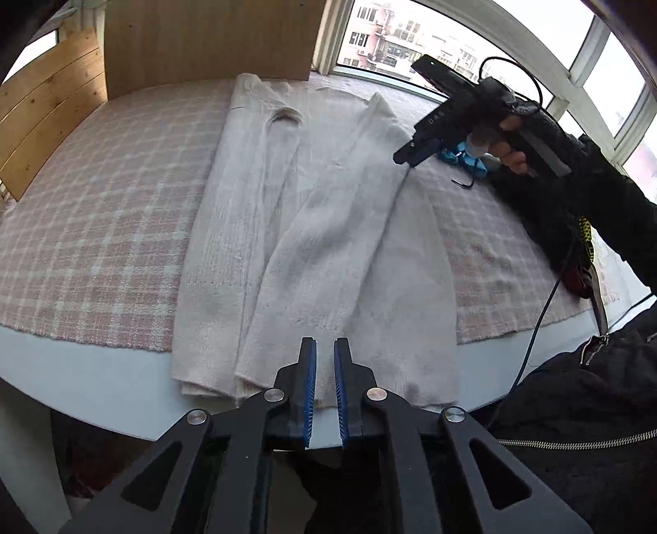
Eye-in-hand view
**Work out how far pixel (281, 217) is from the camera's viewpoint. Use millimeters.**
214 millimeters

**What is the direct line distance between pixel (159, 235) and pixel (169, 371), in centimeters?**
12.1 centimeters

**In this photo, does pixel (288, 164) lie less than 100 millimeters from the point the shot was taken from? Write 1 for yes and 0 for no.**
0

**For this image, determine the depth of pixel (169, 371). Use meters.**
0.144 meters

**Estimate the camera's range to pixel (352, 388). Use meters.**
0.080 meters

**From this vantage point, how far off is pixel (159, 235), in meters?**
0.189 meters

